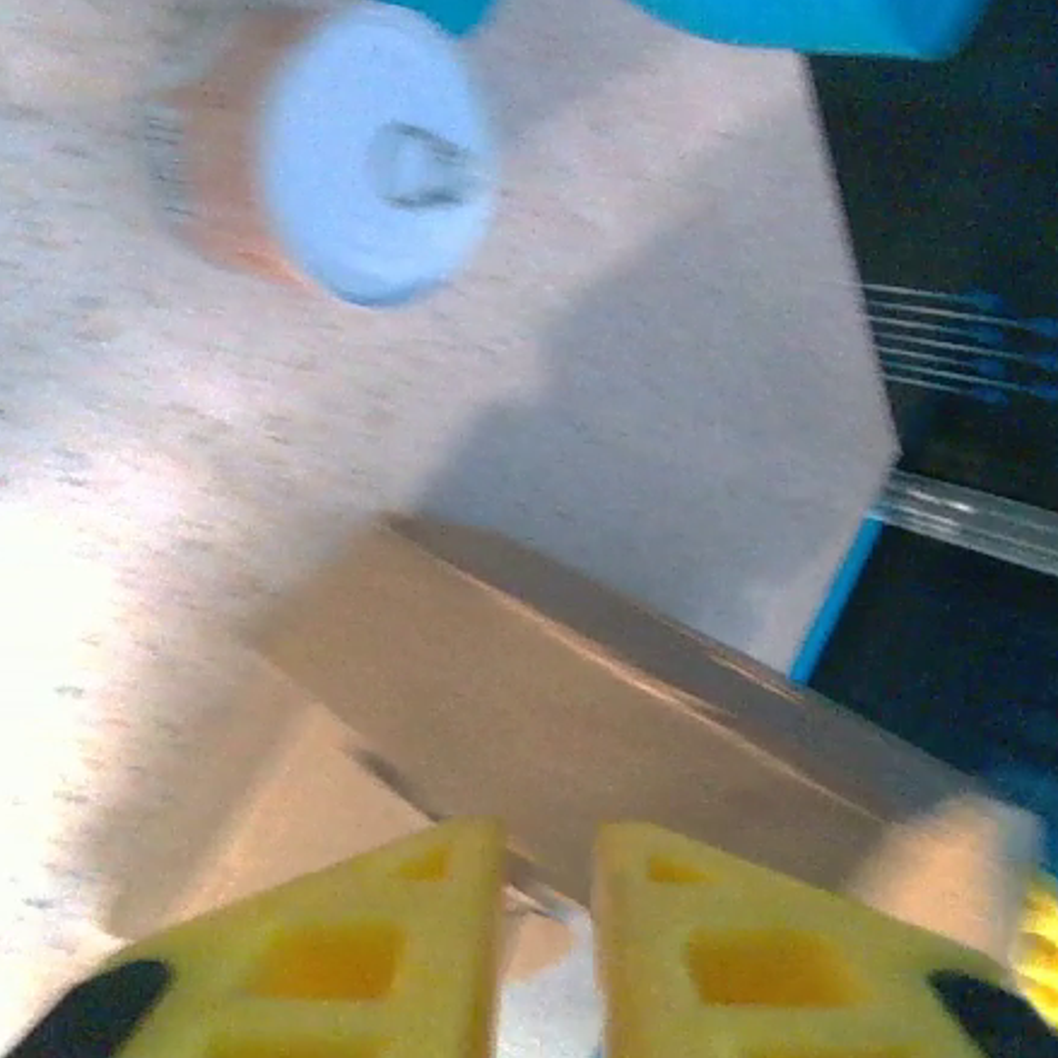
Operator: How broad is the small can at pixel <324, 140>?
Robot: ~0.065 m
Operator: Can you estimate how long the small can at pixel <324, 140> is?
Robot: ~0.092 m
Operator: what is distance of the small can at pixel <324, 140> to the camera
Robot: ~0.227 m
